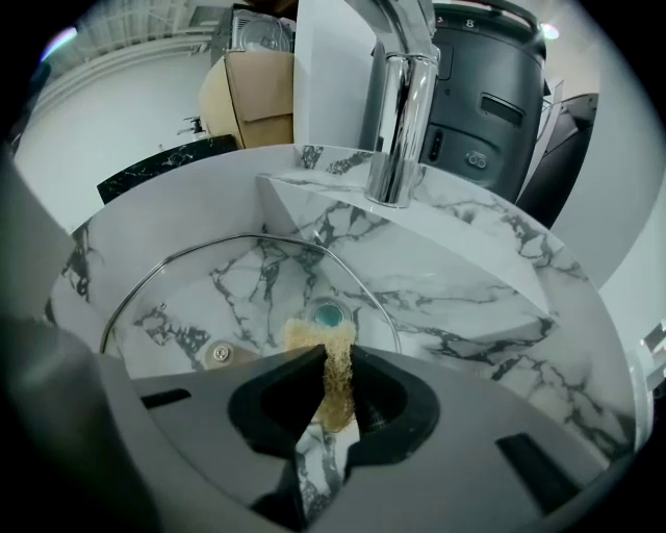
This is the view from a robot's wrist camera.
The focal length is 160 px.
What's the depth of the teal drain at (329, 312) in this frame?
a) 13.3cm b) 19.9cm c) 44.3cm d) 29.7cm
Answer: b)
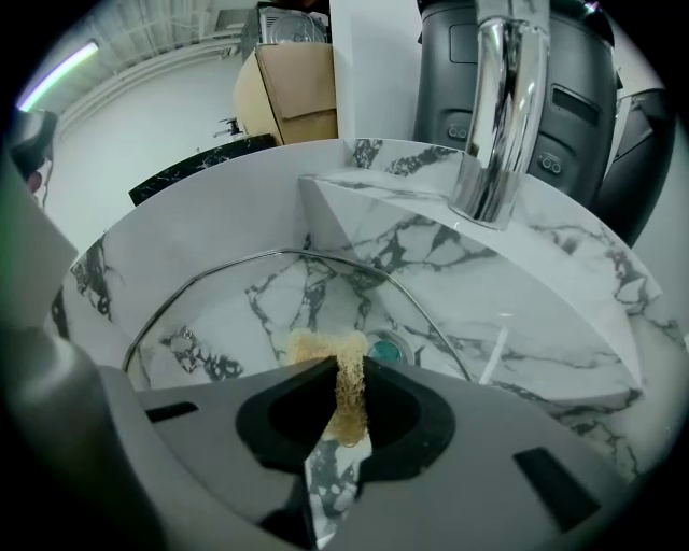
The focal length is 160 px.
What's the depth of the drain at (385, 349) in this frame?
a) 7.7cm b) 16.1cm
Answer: b)
